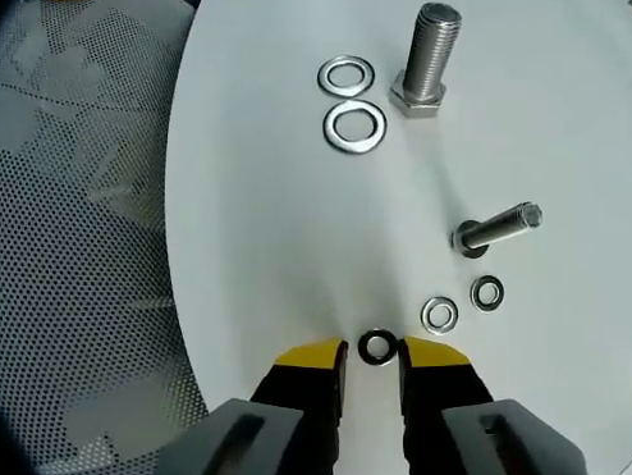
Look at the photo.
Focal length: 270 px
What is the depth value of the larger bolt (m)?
0.096
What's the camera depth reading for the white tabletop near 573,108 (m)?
0.121
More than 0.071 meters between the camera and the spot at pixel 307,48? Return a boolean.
true
